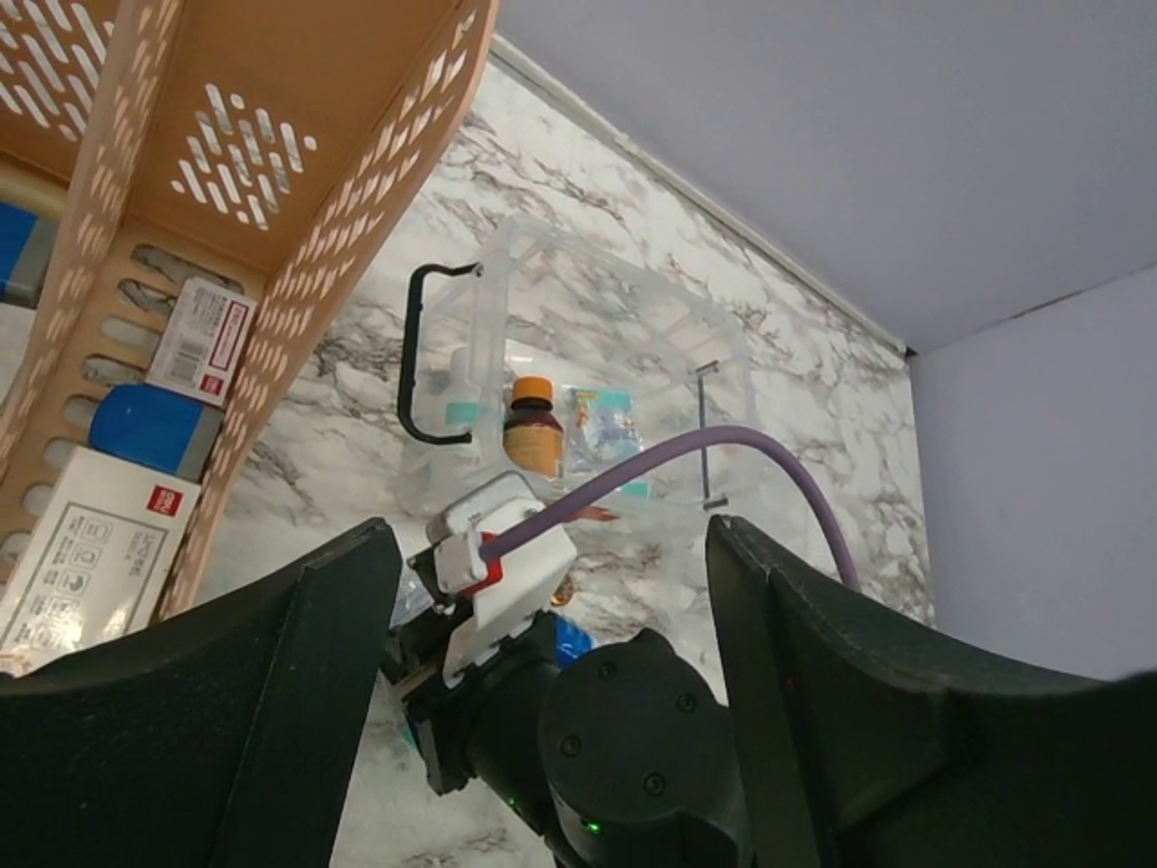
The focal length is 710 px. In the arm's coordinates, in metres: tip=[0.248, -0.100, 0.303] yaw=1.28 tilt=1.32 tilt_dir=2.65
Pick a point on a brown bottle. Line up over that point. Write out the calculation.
Brown bottle: at (530, 434)
Where the gripper would land: (221, 644)
Gap right in the picture ≈ 0.160 m
Gap up in the picture ≈ 0.142 m
Picture right, in the arm's axes = (cos(yaw), sin(yaw)) = (cos(1.28), sin(1.28)) = (0.287, 0.958)
Picture up, in the arm's axes = (-sin(yaw), cos(yaw)) = (-0.958, 0.287)
Move = gap right * picture right + gap up * picture up = 0.160 * (0.287, 0.958) + 0.142 * (-0.958, 0.287) = (-0.090, 0.194) m
Target = tip + move = (0.248, -0.100) + (-0.090, 0.194) = (0.158, 0.094) m
Length of the move = sqrt((-0.090)^2 + 0.194^2) = 0.214 m
Already lined up (within 0.02 m)? 0.214 >= 0.02, so no
